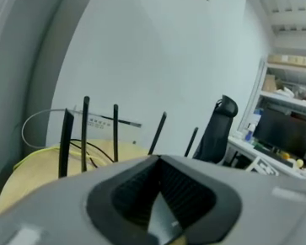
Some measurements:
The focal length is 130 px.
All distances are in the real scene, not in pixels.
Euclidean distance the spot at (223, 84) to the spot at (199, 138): 38.3cm
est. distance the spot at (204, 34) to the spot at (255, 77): 113.9cm
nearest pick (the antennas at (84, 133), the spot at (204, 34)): The antennas at (84, 133)
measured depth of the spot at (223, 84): 73.2cm
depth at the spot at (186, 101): 65.9cm
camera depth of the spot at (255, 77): 118.4cm
